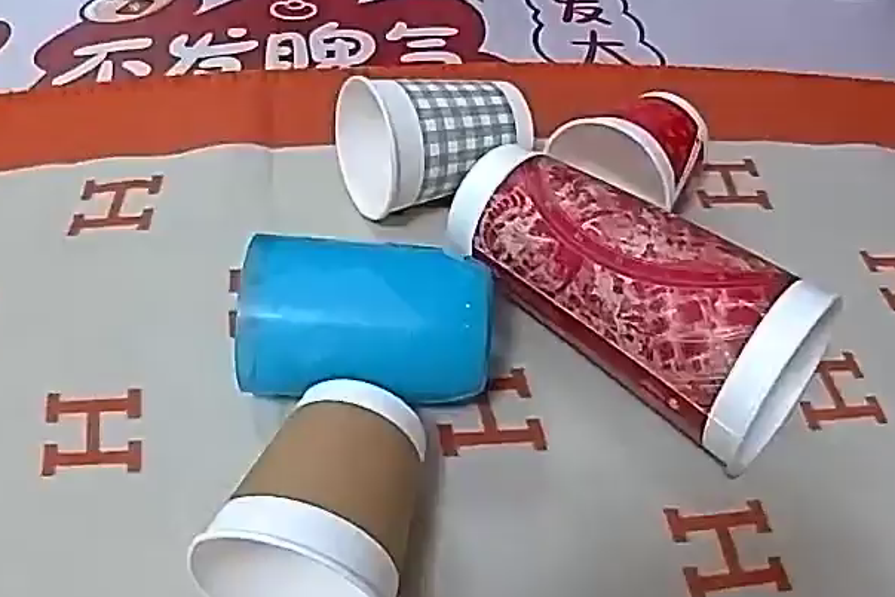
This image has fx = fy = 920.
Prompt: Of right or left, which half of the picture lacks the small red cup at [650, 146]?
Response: left

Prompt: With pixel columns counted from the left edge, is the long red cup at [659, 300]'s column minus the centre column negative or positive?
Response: positive

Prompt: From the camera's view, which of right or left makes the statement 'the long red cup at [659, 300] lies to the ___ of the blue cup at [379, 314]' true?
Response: right

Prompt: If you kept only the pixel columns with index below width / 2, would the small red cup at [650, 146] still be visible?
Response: no

